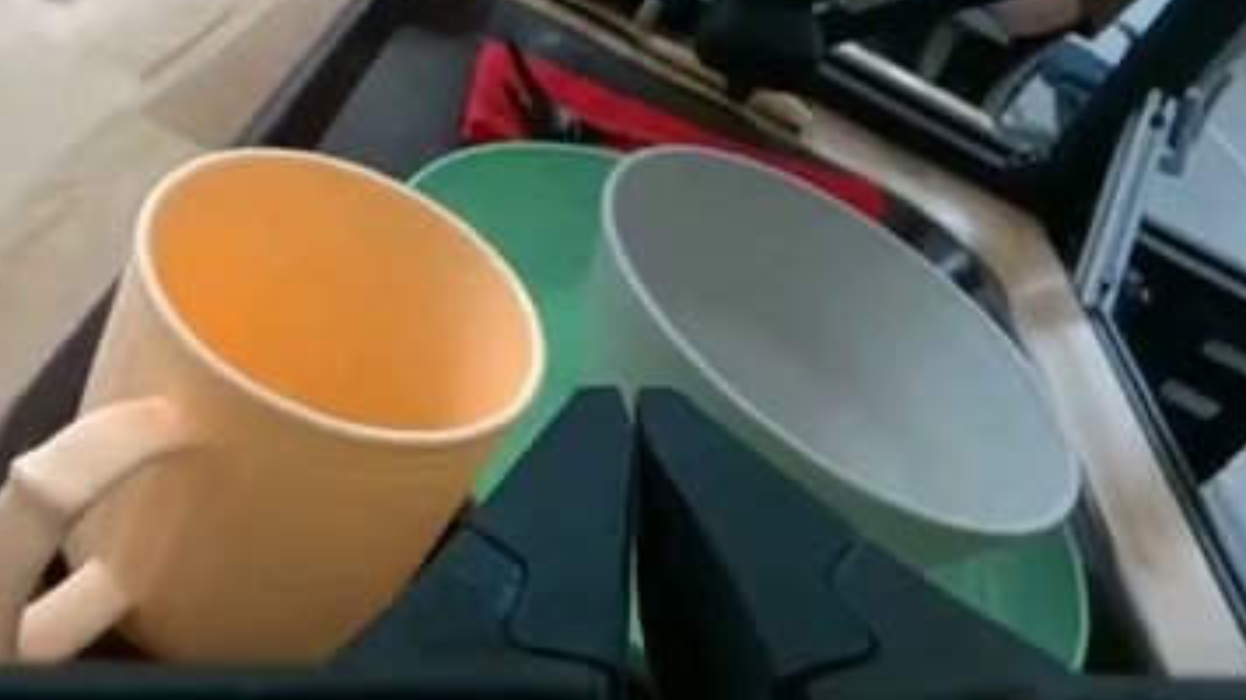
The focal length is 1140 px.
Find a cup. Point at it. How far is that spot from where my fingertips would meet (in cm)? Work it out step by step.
Where the fingertips would meet: pixel (644, 449), depth: about 11.0 cm
Cup: pixel (768, 309), depth: about 43.8 cm
Forward = object depth - fingertip depth = 43.8 - 11.0 = 32.8 cm
Right of the fingertips: about 7.8 cm
Down from the fingertips: about 0.4 cm
Distance = sqrt(forward^2 + right^2 + down^2) = sqrt(32.8^2 + 7.8^2 + 0.4^2) = 33.7 cm
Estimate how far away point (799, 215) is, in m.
0.433
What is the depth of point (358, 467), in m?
0.213
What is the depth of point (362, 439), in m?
0.209
